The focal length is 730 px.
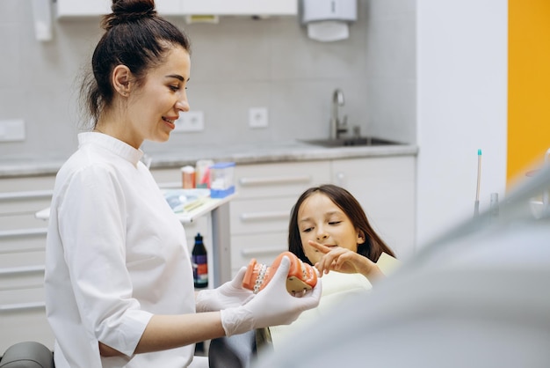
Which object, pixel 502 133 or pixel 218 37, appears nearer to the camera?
pixel 502 133

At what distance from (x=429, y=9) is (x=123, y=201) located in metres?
2.84

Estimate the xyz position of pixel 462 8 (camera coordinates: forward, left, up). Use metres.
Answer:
(3.57, -0.91, 0.85)

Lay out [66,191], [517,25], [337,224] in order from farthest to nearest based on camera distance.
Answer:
[517,25] > [337,224] > [66,191]

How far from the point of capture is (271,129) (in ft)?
14.5

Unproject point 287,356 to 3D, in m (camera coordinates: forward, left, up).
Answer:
(0.29, -0.01, -0.07)

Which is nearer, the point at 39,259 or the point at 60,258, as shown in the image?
the point at 60,258

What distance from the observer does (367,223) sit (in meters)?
2.23

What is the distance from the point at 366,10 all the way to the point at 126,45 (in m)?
3.18

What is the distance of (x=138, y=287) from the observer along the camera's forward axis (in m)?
1.46

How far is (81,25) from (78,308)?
9.77ft

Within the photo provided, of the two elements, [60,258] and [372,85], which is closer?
[60,258]

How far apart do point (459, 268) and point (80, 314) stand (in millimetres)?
1252

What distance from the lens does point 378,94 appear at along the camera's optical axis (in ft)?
14.5

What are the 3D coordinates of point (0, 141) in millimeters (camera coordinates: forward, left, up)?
(4016, 1504, 233)

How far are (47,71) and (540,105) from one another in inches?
102

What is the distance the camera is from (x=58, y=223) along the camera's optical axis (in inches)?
55.4

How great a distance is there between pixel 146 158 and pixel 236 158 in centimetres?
46

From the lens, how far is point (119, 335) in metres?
1.34

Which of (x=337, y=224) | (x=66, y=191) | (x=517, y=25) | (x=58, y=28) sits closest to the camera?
(x=66, y=191)

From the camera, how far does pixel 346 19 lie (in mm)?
4191

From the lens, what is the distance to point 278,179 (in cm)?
379

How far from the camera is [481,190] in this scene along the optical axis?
3461 millimetres
